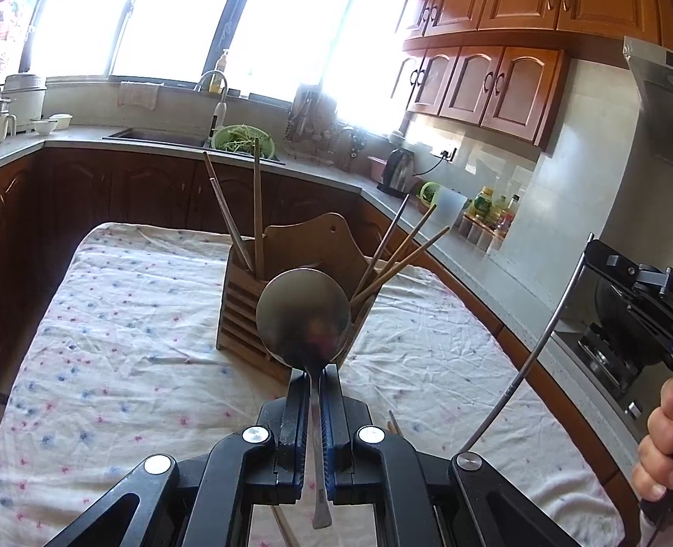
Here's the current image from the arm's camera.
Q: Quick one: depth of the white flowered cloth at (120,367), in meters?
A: 0.26
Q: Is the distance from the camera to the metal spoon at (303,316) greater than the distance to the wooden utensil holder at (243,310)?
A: No
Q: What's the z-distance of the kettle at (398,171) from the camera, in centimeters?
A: 146
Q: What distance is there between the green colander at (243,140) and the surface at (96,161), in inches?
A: 27
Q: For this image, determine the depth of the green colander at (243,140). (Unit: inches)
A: 54
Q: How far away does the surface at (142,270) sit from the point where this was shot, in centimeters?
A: 42
